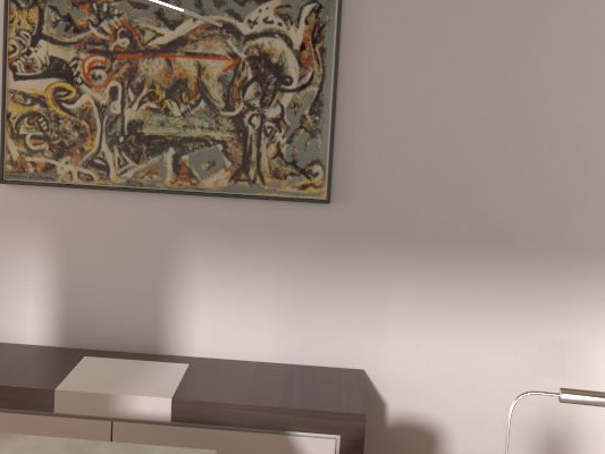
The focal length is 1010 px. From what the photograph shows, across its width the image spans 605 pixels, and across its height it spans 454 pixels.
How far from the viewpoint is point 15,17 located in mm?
3739

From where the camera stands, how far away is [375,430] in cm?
395

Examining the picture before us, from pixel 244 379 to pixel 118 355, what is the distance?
0.53 metres

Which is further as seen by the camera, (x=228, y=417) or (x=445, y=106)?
(x=445, y=106)

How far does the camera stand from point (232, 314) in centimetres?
390

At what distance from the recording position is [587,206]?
3788 millimetres

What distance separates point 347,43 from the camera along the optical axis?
12.2 ft

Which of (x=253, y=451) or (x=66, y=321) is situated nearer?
(x=253, y=451)

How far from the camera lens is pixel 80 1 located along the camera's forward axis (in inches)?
147

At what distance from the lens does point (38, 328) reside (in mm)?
3936

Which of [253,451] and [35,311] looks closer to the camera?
[253,451]

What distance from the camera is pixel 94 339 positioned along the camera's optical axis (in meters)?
3.94

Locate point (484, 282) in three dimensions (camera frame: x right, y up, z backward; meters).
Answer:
(0.68, -0.20, -3.84)

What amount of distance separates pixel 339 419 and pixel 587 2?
174 centimetres

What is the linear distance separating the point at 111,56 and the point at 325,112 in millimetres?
835

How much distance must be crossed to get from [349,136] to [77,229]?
1.11 m

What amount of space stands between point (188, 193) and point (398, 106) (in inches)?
33.7

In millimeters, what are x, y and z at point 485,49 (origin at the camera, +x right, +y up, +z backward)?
(671, 654, -3711)

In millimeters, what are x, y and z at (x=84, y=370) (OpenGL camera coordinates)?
(-787, -517, -3630)

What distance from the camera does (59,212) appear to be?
386 cm

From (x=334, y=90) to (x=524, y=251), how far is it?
934mm
